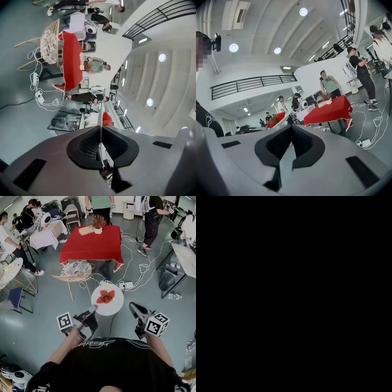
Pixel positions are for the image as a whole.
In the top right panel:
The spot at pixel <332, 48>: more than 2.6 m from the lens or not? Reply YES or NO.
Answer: YES.
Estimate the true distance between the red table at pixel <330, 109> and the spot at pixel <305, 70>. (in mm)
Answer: About 4087 mm.
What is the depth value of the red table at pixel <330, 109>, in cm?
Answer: About 74 cm.
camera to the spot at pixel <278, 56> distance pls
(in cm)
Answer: About 472 cm.
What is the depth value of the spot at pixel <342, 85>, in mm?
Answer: About 2666 mm.
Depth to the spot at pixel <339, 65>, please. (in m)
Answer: About 2.53 m.
